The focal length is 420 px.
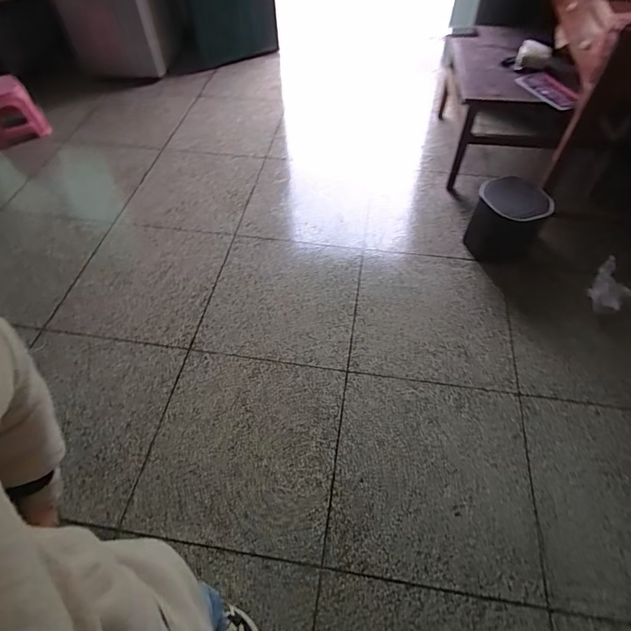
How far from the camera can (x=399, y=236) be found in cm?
187.5

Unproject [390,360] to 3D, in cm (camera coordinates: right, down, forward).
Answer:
(26.4, 16.0, 148.1)

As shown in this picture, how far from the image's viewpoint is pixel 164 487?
49.19 inches

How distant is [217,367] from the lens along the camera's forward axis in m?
1.477

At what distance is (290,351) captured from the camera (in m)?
1.508

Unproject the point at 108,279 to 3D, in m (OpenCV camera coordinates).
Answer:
(-0.852, -0.147, 1.724)

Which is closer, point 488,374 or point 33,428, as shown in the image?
point 33,428

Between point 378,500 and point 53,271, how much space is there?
155.4 cm

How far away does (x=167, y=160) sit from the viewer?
7.339 feet

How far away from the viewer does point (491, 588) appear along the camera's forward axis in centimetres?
108.0

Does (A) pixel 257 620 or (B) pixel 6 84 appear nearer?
(A) pixel 257 620

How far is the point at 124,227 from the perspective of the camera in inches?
74.81

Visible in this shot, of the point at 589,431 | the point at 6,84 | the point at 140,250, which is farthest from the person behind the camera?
the point at 6,84

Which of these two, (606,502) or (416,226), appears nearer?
(606,502)

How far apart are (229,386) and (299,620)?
27.41 inches

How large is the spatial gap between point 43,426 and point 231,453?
2.962 feet

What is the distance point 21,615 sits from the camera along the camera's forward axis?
0.204m

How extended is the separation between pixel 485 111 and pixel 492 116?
0.122 ft

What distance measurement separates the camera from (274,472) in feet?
4.137

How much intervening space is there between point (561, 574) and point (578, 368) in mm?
655

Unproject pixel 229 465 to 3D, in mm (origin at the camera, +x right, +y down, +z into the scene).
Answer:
(-264, 458, 1280)

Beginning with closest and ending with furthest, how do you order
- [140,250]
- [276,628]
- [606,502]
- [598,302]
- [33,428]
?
1. [33,428]
2. [276,628]
3. [606,502]
4. [598,302]
5. [140,250]

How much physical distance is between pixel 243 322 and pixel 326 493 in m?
0.695
